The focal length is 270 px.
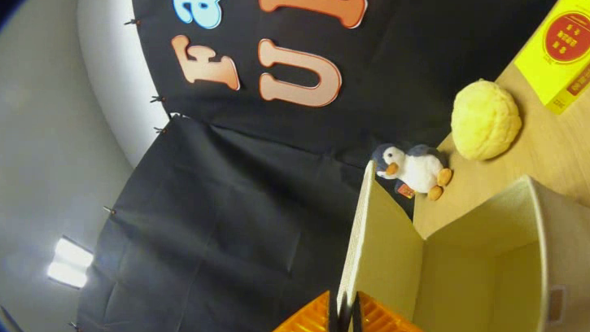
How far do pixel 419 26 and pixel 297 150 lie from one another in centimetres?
81.6

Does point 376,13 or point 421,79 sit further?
point 421,79

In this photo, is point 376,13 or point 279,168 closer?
point 376,13

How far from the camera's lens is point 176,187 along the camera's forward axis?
1.181 m

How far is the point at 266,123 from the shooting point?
1164mm

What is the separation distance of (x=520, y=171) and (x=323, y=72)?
66.2cm

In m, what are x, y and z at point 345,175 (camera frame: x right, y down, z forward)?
(0.218, 0.046, 1.146)

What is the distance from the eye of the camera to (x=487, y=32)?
45.8 centimetres

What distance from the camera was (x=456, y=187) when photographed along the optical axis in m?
0.560

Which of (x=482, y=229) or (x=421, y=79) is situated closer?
(x=482, y=229)

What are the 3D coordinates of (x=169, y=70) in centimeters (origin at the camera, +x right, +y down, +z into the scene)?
(-57.9, -49.3, 104.1)

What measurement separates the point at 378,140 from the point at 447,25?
0.587 metres

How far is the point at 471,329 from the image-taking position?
23.3cm

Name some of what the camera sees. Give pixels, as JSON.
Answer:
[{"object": "storage box", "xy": [543, 271]}]

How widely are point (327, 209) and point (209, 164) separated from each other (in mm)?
606

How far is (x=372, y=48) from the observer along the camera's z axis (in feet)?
2.183

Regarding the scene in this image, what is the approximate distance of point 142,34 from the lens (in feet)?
2.870

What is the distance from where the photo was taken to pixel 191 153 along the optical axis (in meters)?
1.275
